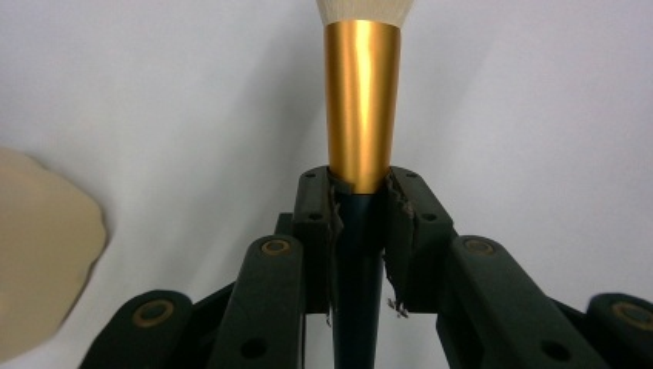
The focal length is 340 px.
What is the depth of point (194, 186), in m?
0.169
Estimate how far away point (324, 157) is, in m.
0.163
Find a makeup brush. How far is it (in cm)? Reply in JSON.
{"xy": [364, 22], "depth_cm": 7.4}
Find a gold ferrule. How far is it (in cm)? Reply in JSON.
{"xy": [361, 42], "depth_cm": 7.5}
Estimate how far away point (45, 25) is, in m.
0.184
